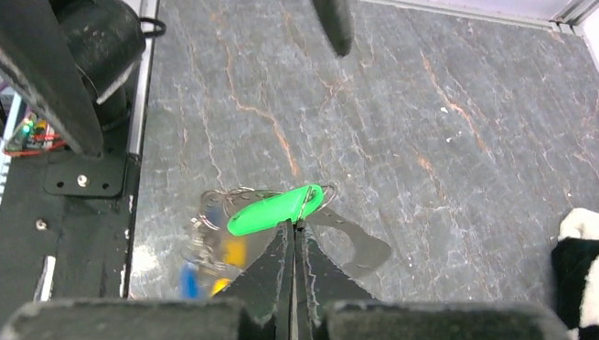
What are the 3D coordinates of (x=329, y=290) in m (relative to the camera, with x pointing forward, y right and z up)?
(0.082, 0.006, -0.025)

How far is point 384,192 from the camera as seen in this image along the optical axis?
18.31 inches

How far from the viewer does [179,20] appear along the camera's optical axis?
502mm

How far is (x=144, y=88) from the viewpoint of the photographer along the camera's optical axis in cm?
45.0

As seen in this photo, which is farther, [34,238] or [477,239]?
[477,239]

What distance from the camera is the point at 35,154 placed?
38.3 centimetres

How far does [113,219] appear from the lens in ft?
1.243

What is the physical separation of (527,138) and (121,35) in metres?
0.526

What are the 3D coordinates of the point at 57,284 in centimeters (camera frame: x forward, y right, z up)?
(34.4, -21.4, -10.1)

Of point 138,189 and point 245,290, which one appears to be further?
point 138,189

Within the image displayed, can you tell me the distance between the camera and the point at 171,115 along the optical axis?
1.454ft

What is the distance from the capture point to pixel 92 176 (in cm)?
38.4

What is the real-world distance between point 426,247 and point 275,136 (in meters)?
0.215

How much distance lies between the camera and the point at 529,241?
48.4cm

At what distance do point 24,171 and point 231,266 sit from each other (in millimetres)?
218

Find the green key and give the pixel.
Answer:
(273, 212)

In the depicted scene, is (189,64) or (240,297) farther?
(189,64)

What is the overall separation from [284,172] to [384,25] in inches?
11.54

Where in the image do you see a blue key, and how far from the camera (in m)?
(189, 280), 0.372 m
